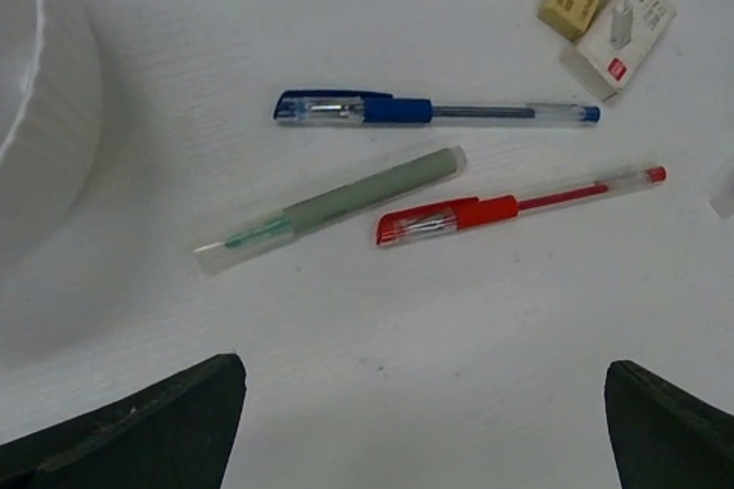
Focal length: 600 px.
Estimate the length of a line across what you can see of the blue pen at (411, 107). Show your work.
Physical size ≈ 14.6 cm
Edge pixels: (275, 107), (598, 109)
Apparent size = √((598 − 275)² + (109 − 107)²) = 323 px
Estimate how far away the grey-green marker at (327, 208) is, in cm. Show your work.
Physical size ≈ 10.8 cm
Edge pixels: (225, 248), (465, 156)
Apparent size = √((465 − 225)² + (248 − 156)²) = 257 px
Distance from the camera = focal length × physical size ÷ apparent size = 600 × 10.8 ÷ 257 = 25.2 cm
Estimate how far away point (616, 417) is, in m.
0.139
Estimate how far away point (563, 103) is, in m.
0.281
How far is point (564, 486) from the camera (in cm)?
28.6
